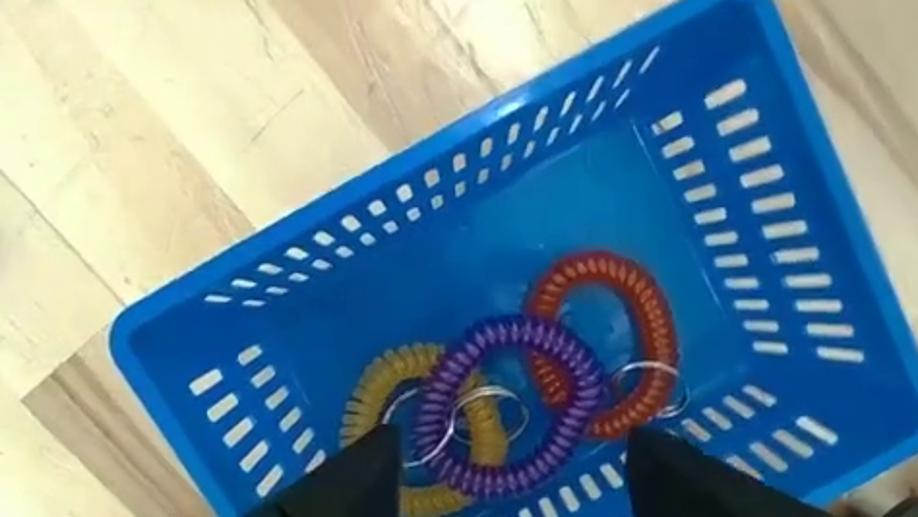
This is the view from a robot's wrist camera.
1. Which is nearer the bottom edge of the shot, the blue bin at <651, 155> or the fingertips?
the fingertips
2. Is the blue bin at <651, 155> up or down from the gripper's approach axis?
up
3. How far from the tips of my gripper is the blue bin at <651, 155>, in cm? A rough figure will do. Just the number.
11
